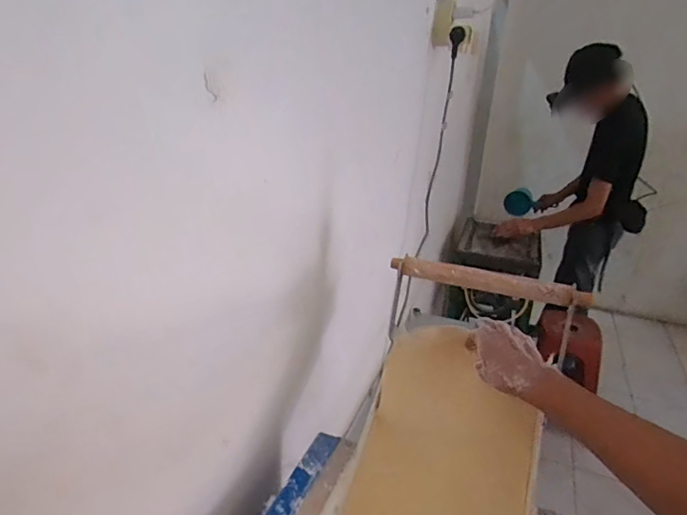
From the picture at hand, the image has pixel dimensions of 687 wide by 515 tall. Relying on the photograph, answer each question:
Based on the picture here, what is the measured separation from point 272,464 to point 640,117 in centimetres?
187.5

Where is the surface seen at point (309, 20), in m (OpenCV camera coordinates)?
(-0.078, -0.546, 1.062)

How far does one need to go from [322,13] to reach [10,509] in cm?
103.9

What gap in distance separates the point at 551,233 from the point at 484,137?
0.73 meters

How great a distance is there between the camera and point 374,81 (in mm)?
1114

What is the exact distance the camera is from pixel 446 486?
618 mm

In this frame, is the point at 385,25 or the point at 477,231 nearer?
the point at 385,25

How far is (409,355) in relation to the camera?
69.0cm

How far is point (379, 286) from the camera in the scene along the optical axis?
116.1cm

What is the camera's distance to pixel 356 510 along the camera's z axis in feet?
1.93

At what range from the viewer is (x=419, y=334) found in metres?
0.70

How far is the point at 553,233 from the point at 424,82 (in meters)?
1.42

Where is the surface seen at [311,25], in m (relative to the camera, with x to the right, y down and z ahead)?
(-0.073, -0.538, 1.071)

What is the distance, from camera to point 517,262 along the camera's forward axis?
181.4 cm

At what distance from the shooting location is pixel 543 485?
1729mm

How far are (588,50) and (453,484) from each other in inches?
73.02

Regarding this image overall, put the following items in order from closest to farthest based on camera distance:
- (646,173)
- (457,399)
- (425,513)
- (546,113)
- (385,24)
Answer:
(425,513), (457,399), (385,24), (646,173), (546,113)

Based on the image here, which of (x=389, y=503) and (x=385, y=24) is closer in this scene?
(x=389, y=503)

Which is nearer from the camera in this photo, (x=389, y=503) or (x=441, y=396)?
(x=389, y=503)

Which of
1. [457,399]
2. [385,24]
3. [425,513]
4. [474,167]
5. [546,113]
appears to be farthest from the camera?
[474,167]

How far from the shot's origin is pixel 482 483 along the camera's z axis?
0.62 meters

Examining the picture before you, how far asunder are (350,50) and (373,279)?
55.0 centimetres

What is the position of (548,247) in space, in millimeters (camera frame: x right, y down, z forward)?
(1022, -48, 2295)
